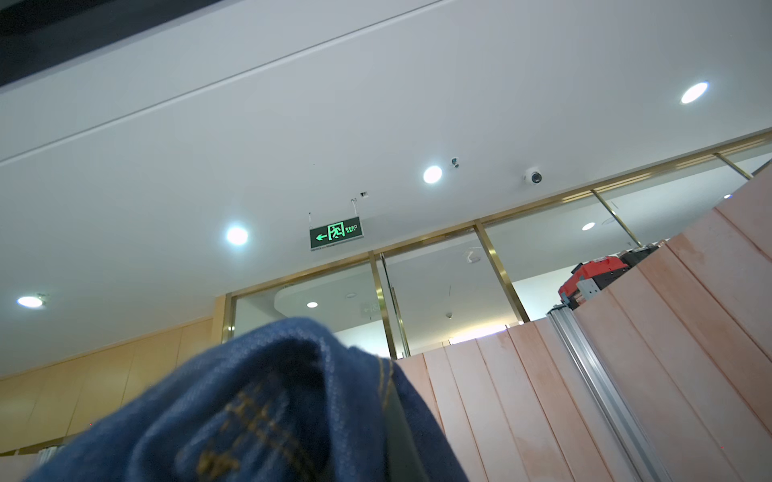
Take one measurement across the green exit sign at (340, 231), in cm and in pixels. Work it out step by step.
True size ~ 39.5 cm
Edges: (310, 240), (361, 226)
Size in the image = sqrt((361 - 310)**2 + (240 - 226)**2) = 53 px
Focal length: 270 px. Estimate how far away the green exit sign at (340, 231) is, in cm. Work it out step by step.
Distance = focal length * true size / size in the image = 270 * 39.5 / 53 = 201.2 cm
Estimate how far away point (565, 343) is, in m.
0.546
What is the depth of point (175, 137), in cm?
151.6
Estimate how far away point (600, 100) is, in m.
1.788
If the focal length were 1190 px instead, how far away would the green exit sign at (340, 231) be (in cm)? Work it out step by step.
Distance = focal length * true size / size in the image = 1190 * 39.5 / 53 = 886.9 cm
